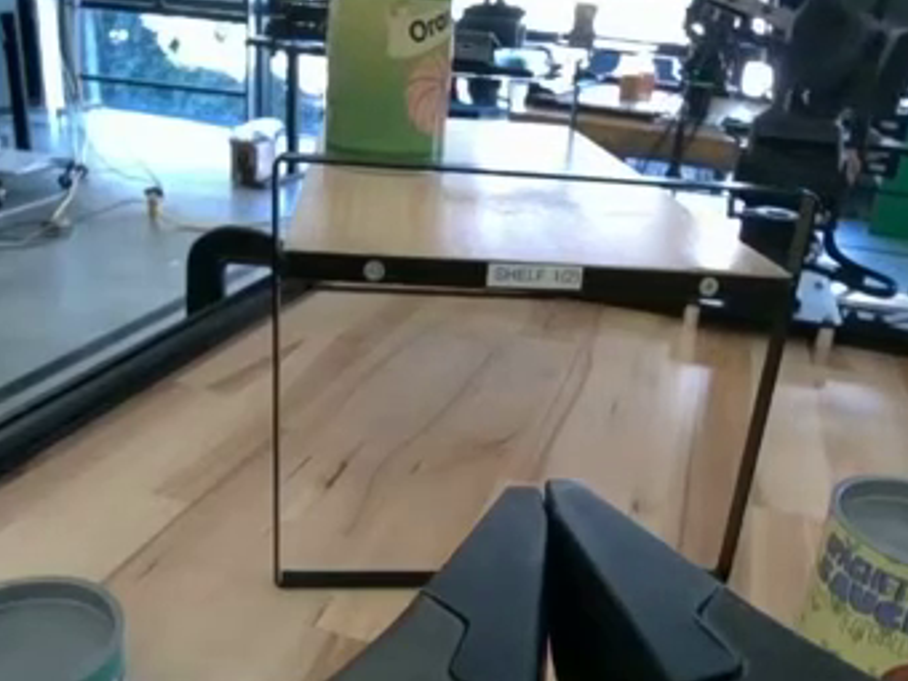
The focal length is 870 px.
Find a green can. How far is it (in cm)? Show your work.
Pixel: (388, 25)
Opposite edges: (329, 62), (449, 70)
Size in the image = √((449 − 329)² + (70 − 62)²) = 120 px
Actual size ≈ 6.1 cm
Distance = focal length × actual size ÷ size in the image = 870 × 6.1 ÷ 120 = 44.2 cm
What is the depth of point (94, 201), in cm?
406.0
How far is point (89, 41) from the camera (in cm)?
428.0
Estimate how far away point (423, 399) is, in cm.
54.6
